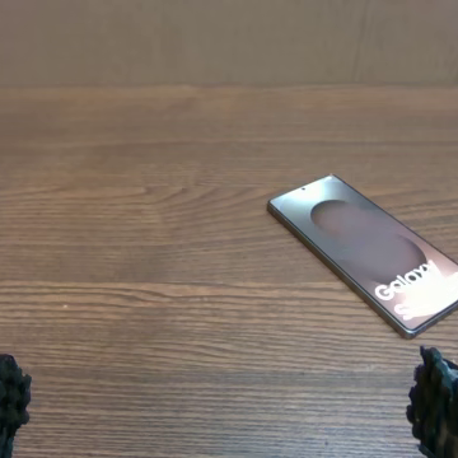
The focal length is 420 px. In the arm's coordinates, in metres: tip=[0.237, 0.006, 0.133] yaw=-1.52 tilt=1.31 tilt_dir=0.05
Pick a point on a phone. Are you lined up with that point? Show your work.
Phone: pixel (407, 279)
Where the gripper would land if lowered straight down: below the picture
Offset right in the picture ≈ 0.135 m
Offset up in the picture ≈ 0.151 m
Picture right, in the arm's axes = (cos(yaw), sin(yaw)) = (cos(-1.52), sin(-1.52)) = (0.051, -0.999)
Picture up, in the arm's axes = (-sin(yaw), cos(yaw)) = (0.999, 0.051)
Move = offset right × picture right + offset up × picture up = 0.135 × (0.051, -0.999) + 0.151 × (0.999, 0.051) = (0.158, -0.127) m
Goal = tip + move = (0.237, 0.006) + (0.158, -0.127) = (0.395, -0.121) m
Length of the move = √(0.158² + (-0.127)²) = 0.203 m
Lined up (within 0.02 m)? 0.203 ≥ 0.02, so no
